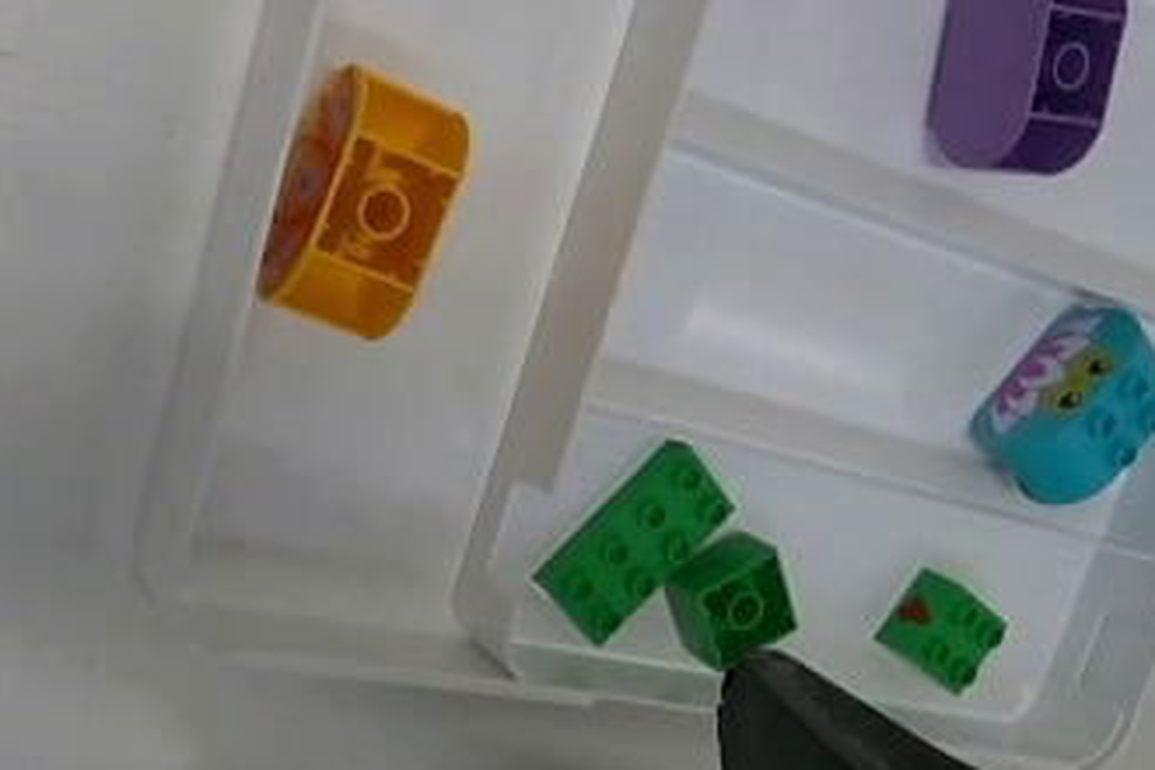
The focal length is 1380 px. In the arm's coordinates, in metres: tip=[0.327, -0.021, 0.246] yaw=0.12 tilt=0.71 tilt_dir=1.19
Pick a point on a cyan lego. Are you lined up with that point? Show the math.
Cyan lego: pixel (1090, 397)
Going straight down, the gripper lands at: (24, 356)
Offset right in the image ≈ 0.332 m
Offset up in the image ≈ -0.026 m
Image right, in the arm's axes = (cos(yaw), sin(yaw)) = (cos(0.12), sin(0.12)) = (0.993, 0.120)
Image up, in the arm's axes = (-sin(yaw), cos(yaw)) = (-0.120, 0.993)
Move = offset right * image right + offset up * image up = 0.332 * (0.993, 0.120) + (-0.026) * (-0.120, 0.993) = (0.333, 0.014) m
New position = tip + move = (0.327, -0.021) + (0.333, 0.014) = (0.660, -0.007) m
Length of the move = sqrt(0.333^2 + 0.014^2) = 0.333 m
Lined up (within 0.02 m)? 0.333 >= 0.02, so no
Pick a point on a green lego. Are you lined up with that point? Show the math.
Green lego: pixel (652, 523)
Going straight down, the gripper lands at: (24, 356)
Offset right in the image ≈ 0.186 m
Offset up in the image ≈ -0.062 m
Image right, in the arm's axes = (cos(yaw), sin(yaw)) = (cos(0.12), sin(0.12)) = (0.993, 0.120)
Image up, in the arm's axes = (-sin(yaw), cos(yaw)) = (-0.120, 0.993)
Move = offset right * image right + offset up * image up = 0.186 * (0.993, 0.120) + (-0.062) * (-0.120, 0.993) = (0.192, -0.039) m
New position = tip + move = (0.327, -0.021) + (0.192, -0.039) = (0.519, -0.060) m
Length of the move = sqrt(0.192^2 + (-0.039)^2) = 0.196 m
Lined up (within 0.02 m)? 0.196 >= 0.02, so no
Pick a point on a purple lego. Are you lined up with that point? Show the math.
Purple lego: pixel (1034, 22)
Going straight down, the gripper lands at: (24, 356)
Offset right in the image ≈ 0.284 m
Offset up in the image ≈ 0.088 m
Image right, in the arm's axes = (cos(yaw), sin(yaw)) = (cos(0.12), sin(0.12)) = (0.993, 0.120)
Image up, in the arm's axes = (-sin(yaw), cos(yaw)) = (-0.120, 0.993)
Move = offset right * image right + offset up * image up = 0.284 * (0.993, 0.120) + 0.088 * (-0.120, 0.993) = (0.271, 0.121) m
New position = tip + move = (0.327, -0.021) + (0.271, 0.121) = (0.598, 0.100) m
Length of the move = sqrt(0.271^2 + 0.121^2) = 0.297 m
Lined up (within 0.02 m)? 0.297 >= 0.02, so no
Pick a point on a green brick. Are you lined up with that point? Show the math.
Green brick: pixel (729, 589)
Going straight down, the gripper lands at: (24, 356)
Offset right in the image ≈ 0.211 m
Offset up in the image ≈ -0.084 m
Image right, in the arm's axes = (cos(yaw), sin(yaw)) = (cos(0.12), sin(0.12)) = (0.993, 0.120)
Image up, in the arm's axes = (-sin(yaw), cos(yaw)) = (-0.120, 0.993)
Move = offset right * image right + offset up * image up = 0.211 * (0.993, 0.120) + (-0.084) * (-0.120, 0.993) = (0.220, -0.058) m
New position = tip + move = (0.327, -0.021) + (0.220, -0.058) = (0.547, -0.079) m
Length of the move = sqrt(0.220^2 + (-0.058)^2) = 0.228 m
Lined up (within 0.02 m)? 0.228 >= 0.02, so no
